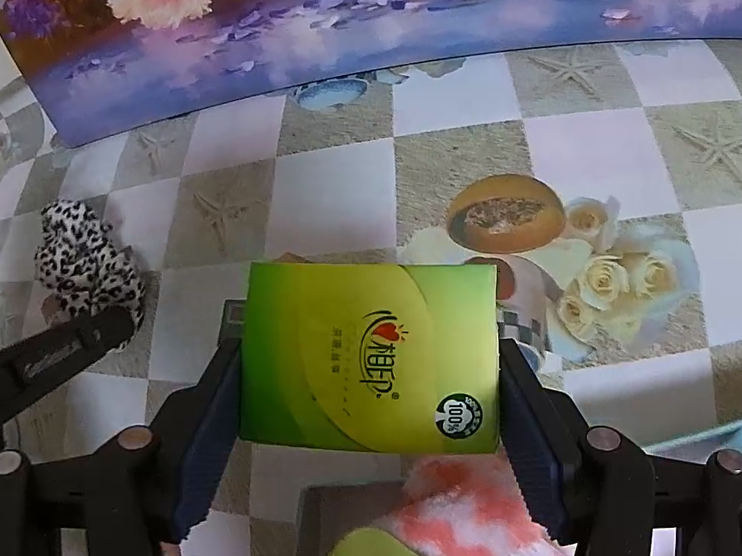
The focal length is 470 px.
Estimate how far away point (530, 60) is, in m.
0.24
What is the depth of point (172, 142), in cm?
29.4
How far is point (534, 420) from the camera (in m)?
0.08
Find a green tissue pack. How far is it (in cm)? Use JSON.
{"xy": [364, 357], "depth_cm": 10.5}
